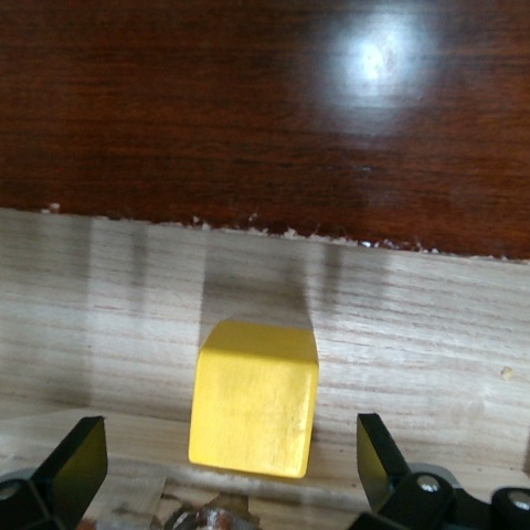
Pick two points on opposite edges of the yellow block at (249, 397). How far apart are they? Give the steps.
Physical size: about 4.8 cm
Opposite edges: (195, 391), (314, 405)
Size in pixels = sqrt((314 - 195)^2 + (405 - 391)^2) = 120 px
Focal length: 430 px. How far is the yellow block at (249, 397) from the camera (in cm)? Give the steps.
Distance from the camera = focal length * physical size / size in pixels = 430 * 4.8 / 120 = 17.2 cm
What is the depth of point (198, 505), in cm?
18.2
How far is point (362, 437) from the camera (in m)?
0.140
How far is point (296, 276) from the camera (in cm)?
21.2
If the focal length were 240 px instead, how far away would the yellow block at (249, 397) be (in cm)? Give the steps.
Distance from the camera = focal length * physical size / size in pixels = 240 * 4.8 / 120 = 9.6 cm
